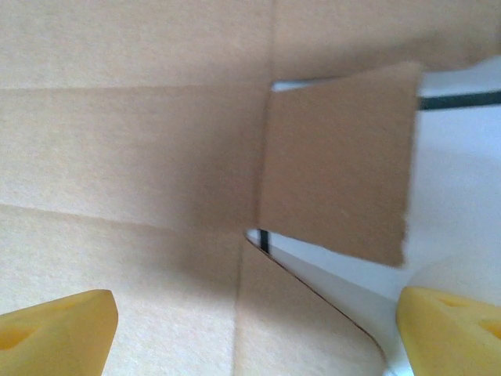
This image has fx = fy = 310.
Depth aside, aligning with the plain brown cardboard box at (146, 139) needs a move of 4 cm to the left and 4 cm up.
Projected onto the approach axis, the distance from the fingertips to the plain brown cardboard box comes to 5 cm.
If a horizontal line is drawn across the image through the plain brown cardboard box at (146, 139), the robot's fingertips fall below it.
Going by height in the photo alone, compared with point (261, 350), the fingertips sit higher.
